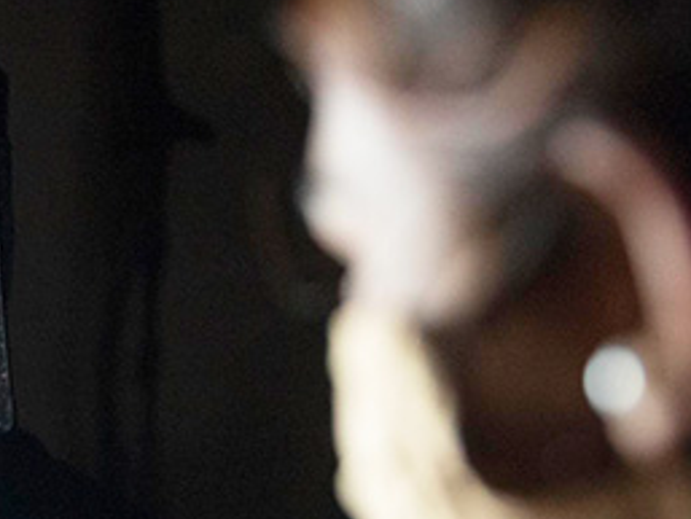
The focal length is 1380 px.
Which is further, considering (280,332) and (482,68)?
(280,332)

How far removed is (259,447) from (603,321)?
62cm

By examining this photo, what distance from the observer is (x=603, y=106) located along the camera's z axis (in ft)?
1.79

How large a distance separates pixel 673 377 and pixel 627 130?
0.31 ft

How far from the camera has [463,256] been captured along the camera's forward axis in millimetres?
642

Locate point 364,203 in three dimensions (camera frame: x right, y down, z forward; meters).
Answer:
(0.01, -0.03, 0.74)

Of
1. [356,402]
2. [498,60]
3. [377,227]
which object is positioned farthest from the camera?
[356,402]

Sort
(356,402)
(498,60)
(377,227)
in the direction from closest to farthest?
(498,60), (377,227), (356,402)

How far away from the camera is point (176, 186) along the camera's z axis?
46.6 inches

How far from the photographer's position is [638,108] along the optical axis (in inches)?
21.3

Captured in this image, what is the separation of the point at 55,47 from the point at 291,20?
223 mm

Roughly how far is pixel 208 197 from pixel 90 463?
0.26m

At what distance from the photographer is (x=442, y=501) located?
759 mm

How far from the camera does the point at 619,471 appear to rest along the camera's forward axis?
579 millimetres

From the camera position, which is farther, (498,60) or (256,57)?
(256,57)

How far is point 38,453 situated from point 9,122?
0.99 feet

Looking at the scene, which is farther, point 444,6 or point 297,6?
point 297,6

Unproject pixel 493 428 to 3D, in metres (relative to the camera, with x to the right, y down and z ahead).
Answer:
(0.07, 0.08, 0.66)

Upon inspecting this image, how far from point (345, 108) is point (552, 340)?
0.72 feet

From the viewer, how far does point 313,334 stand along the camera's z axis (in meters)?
1.14

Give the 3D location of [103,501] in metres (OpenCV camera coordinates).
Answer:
(-0.20, 0.20, 1.12)

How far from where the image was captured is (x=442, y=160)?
626mm

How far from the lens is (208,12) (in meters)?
1.19
